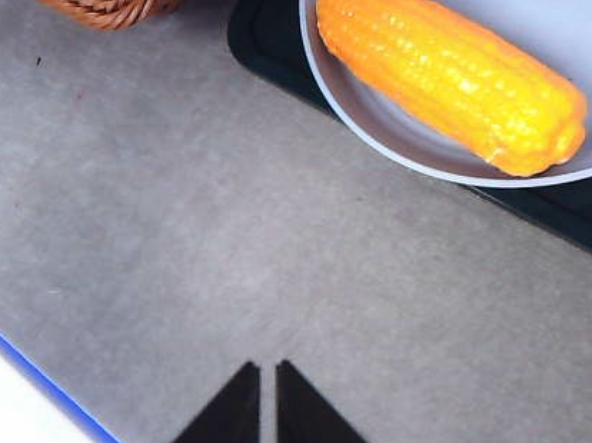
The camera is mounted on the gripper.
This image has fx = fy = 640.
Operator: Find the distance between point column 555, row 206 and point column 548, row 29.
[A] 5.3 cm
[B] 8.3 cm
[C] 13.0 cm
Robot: B
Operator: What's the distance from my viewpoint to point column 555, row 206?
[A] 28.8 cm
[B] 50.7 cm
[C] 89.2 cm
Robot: A
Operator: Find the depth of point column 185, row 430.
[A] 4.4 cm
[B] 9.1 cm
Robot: B
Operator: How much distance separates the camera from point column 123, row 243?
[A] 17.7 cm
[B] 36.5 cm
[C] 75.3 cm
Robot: B
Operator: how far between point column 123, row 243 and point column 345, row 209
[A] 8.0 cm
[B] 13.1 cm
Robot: B
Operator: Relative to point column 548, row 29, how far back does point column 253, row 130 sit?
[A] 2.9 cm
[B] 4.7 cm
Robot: B
